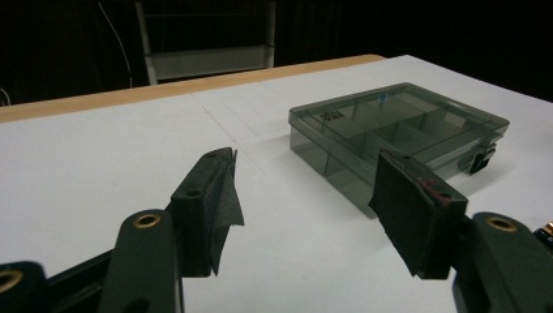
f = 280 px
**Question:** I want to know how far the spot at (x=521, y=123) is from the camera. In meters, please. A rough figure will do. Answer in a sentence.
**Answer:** In camera coordinates, the spot at (x=521, y=123) has a depth of 0.56 m.

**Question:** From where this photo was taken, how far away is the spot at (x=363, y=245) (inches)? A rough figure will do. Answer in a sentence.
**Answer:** From the lens, the spot at (x=363, y=245) is about 12 in away.

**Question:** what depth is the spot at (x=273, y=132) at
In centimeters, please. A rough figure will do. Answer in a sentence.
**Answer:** The camera sees the spot at (x=273, y=132) at a depth of 49 cm.

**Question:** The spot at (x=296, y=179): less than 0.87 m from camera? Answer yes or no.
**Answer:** yes

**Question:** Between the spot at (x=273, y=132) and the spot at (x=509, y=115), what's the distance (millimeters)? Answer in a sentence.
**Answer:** The direct distance between the spot at (x=273, y=132) and the spot at (x=509, y=115) works out to 505 mm.

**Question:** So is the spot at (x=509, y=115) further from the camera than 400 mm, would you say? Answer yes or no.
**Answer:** yes

